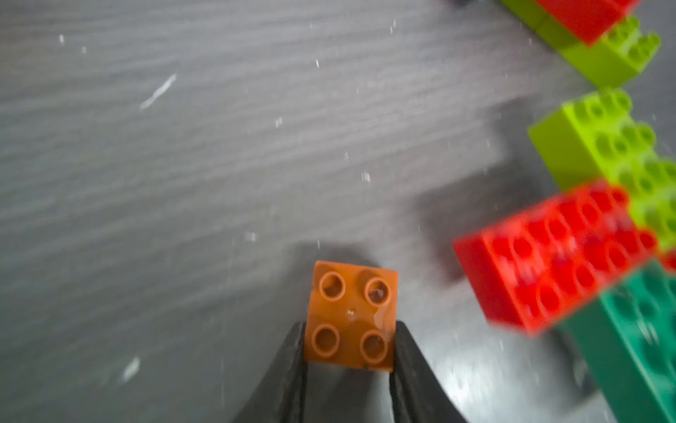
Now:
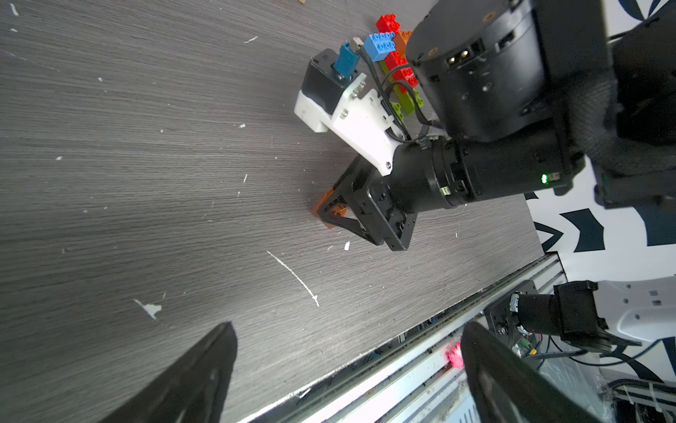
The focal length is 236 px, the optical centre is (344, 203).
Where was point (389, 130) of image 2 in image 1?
moved
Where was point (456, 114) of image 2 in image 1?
moved
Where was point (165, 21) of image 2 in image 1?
out of view
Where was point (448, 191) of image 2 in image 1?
moved
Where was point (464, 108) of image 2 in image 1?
moved
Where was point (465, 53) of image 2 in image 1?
moved
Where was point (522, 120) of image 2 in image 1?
moved
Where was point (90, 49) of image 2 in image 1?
out of view
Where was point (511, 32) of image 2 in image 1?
moved
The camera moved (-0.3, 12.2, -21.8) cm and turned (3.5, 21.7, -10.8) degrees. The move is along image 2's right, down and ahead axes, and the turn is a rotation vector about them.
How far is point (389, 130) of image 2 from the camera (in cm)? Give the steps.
Match in image 1: it moved, so can't triangulate
Estimated depth ≈ 19.6 cm
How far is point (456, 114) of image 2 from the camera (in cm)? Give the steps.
Match in image 1: it moved, so can't triangulate
Estimated depth ≈ 12.5 cm
